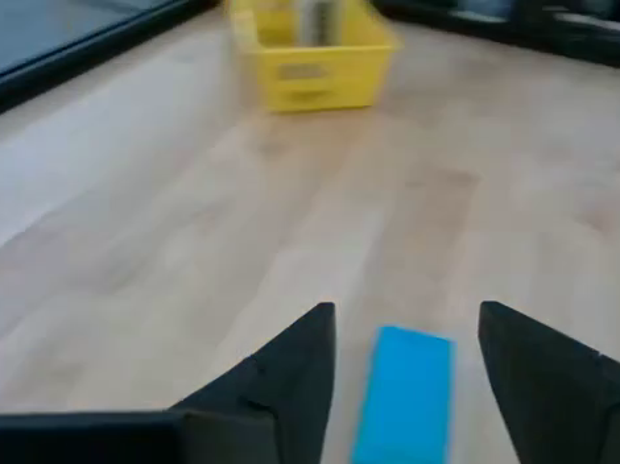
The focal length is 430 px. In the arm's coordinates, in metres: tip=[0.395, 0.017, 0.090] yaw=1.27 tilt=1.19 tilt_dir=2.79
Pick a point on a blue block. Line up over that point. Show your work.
Blue block: at (403, 435)
Spot straight below the gripper: (369, 442)
Gap right in the picture ≈ 0.013 m
Gap up in the picture ≈ 0.003 m
Picture right, in the arm's axes = (cos(yaw), sin(yaw)) = (cos(1.27), sin(1.27)) = (0.296, 0.955)
Picture up, in the arm's axes = (-sin(yaw), cos(yaw)) = (-0.955, 0.296)
Move = gap right · picture right + gap up · picture up = 0.013 · (0.296, 0.955) + 0.003 · (-0.955, 0.296) = (0.001, 0.013) m
New position = tip + move = (0.395, 0.017) + (0.001, 0.013) = (0.396, 0.030) m
Length of the move = √(0.001² + 0.013²) = 0.013 m
Lined up to begin with (within 0.02 m)? 0.013 < 0.02, so yes
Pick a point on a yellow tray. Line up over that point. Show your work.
Yellow tray: at (311, 78)
Spot straight below the gripper: (369, 442)
Gap right in the picture ≈ -0.047 m
Gap up in the picture ≈ 0.261 m
Picture right, in the arm's axes = (cos(yaw), sin(yaw)) = (cos(1.27), sin(1.27)) = (0.296, 0.955)
Picture up, in the arm's axes = (-sin(yaw), cos(yaw)) = (-0.955, 0.296)
Move = gap right · picture right + gap up · picture up = -0.047 · (0.296, 0.955) + 0.261 · (-0.955, 0.296) = (-0.263, 0.032) m
New position = tip + move = (0.395, 0.017) + (-0.263, 0.032) = (0.132, 0.049) m
Length of the move = √((-0.263)² + 0.032²) = 0.265 m
Lined up to begin with (within 0.02 m)? 0.265 ≥ 0.02, so no
